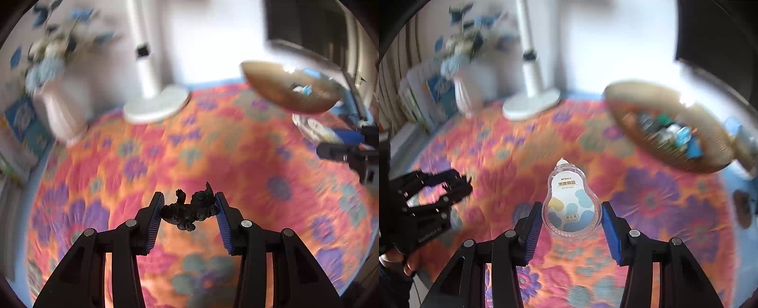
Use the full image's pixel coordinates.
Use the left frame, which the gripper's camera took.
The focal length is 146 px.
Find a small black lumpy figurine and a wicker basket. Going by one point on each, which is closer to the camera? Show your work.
Small black lumpy figurine: at (189, 209), depth ≈ 10.1 cm
Wicker basket: at (272, 85), depth ≈ 20.5 cm
Comparison: 10.1 < 20.5
Closer to the camera: small black lumpy figurine
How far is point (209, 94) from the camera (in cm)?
33.0
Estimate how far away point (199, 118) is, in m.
0.260
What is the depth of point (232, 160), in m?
0.184
